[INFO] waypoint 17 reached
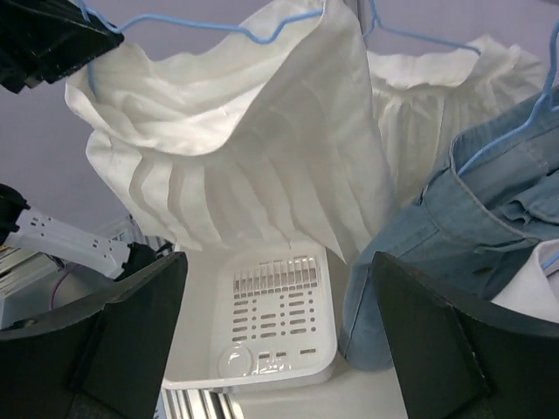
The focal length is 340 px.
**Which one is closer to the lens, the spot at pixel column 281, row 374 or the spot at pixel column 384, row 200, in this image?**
spot at pixel column 384, row 200

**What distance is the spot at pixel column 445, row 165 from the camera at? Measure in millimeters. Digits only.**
315

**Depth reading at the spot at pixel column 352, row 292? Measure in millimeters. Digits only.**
405

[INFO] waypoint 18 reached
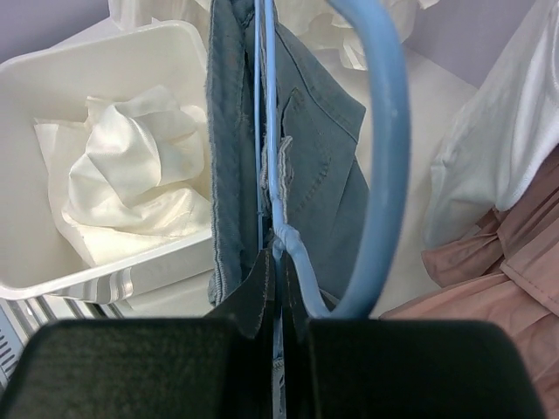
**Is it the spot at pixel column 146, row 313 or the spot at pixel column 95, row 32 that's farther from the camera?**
spot at pixel column 95, row 32

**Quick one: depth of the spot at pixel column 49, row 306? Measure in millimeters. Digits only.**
472

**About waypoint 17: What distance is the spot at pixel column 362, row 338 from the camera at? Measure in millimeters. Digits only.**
436

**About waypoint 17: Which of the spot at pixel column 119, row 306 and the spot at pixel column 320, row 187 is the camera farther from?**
spot at pixel column 320, row 187

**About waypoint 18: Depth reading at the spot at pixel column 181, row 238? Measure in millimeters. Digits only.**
344

